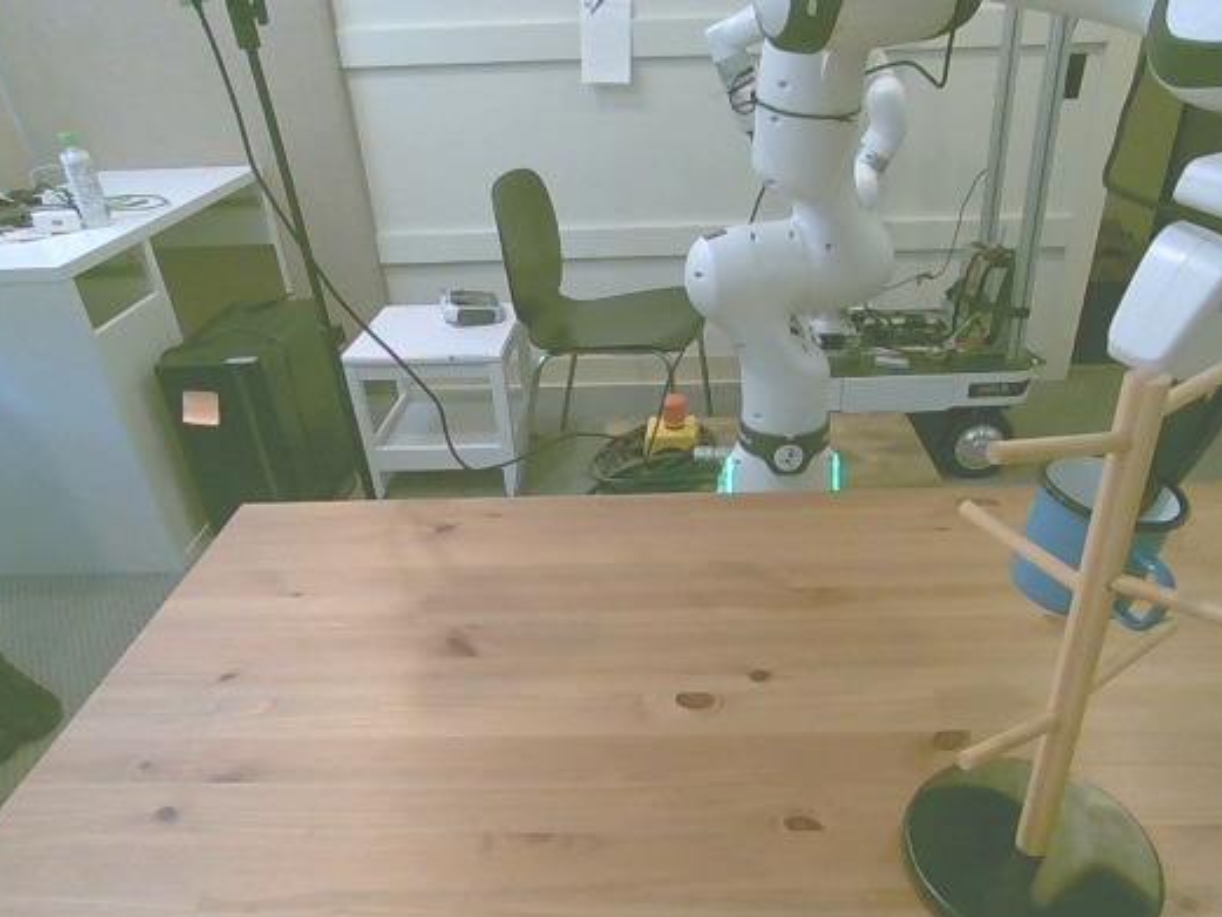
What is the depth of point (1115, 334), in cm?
49.4
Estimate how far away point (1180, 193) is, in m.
0.474
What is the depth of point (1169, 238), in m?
0.472
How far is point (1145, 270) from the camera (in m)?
0.479
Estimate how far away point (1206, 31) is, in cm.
49.0
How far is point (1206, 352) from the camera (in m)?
0.492
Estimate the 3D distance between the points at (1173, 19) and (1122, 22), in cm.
17.5
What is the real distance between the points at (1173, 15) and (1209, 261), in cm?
16.3
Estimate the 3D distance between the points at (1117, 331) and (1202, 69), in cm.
15.5
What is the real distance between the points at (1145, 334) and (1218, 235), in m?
0.055
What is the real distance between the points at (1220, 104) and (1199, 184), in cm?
10.3
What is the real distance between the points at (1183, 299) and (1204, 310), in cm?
1.2
